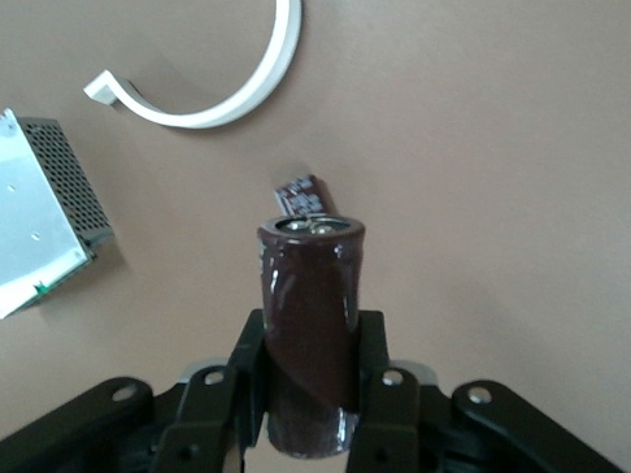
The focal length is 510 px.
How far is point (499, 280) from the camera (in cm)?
32.4
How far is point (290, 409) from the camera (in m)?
0.135
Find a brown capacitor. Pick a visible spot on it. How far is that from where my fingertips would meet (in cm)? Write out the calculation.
Where the fingertips would meet: at (315, 356), depth ≈ 16.4 cm
Brown capacitor: at (312, 255), depth ≈ 12.9 cm
Forward = object depth - fingertip depth = 12.9 - 16.4 = -3.5 cm
Right of the fingertips ≈ 0.1 cm
Down from the fingertips ≈ -4.0 cm
Straight-line distance = √(forward² + right² + down²) = √((-3.5)² + 0.1² + (-4.0)²) = 5.3 cm
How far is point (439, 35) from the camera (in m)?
0.330
